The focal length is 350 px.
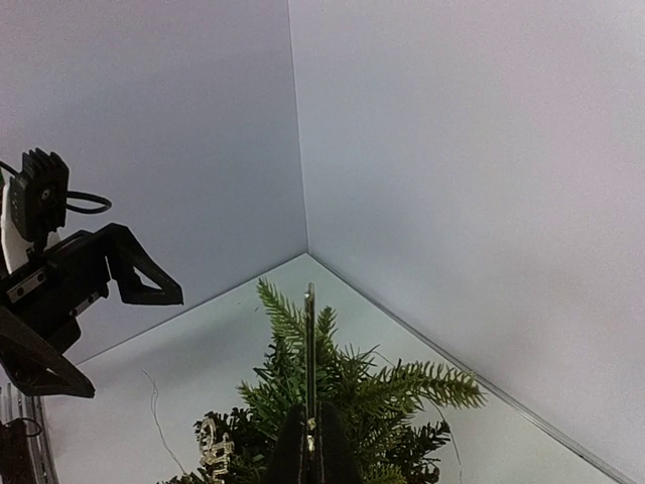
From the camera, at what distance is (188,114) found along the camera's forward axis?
1.779 feet

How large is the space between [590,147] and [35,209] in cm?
48.4

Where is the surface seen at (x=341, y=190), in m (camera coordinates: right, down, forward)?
(0.050, -0.102, 0.671)

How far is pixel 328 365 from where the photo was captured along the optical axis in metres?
0.151

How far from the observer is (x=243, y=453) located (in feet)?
0.484

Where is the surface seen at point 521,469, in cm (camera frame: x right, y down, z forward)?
(31.2, 34.3, 38.2)

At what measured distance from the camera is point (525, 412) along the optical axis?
467mm

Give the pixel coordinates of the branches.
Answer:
(403, 393)

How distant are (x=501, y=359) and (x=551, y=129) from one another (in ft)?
1.221

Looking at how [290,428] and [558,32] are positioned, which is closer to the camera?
[290,428]

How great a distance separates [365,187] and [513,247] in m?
0.284

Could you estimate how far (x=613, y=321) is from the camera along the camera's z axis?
12.38 inches

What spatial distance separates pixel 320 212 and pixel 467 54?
1.543 feet

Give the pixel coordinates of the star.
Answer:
(310,338)

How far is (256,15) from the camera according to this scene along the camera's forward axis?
1.726 ft

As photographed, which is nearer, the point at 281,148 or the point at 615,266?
the point at 615,266

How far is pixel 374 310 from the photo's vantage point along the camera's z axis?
0.688 m

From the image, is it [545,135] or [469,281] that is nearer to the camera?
[545,135]

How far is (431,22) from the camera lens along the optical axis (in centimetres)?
36.8
